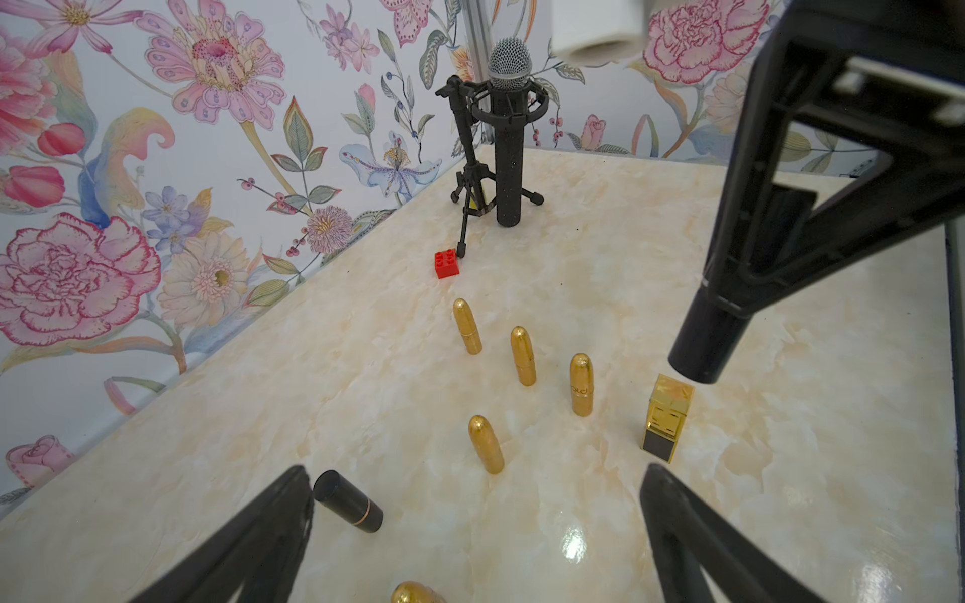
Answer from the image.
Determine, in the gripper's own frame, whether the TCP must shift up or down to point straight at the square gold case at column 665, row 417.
Down
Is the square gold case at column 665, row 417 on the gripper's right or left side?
Right
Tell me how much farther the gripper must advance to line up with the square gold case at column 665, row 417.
11.3 cm
